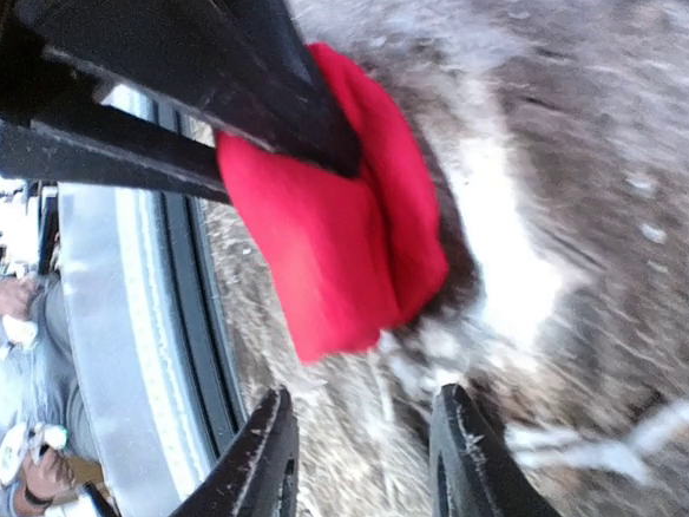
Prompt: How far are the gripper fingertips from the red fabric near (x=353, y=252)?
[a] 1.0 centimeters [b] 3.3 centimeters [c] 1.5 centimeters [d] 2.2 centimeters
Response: [b]

